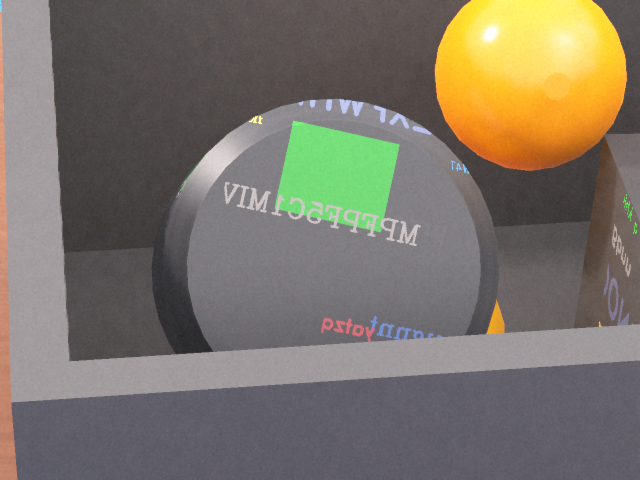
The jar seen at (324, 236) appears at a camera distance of 23.6 in.
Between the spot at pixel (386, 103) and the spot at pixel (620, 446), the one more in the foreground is the spot at pixel (620, 446).
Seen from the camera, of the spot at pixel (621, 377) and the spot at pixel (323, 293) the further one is the spot at pixel (323, 293).
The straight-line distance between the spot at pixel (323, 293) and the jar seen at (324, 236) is 0.6 in.
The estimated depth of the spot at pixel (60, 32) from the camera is 30.6 in.
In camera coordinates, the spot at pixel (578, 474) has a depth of 20.9 in.
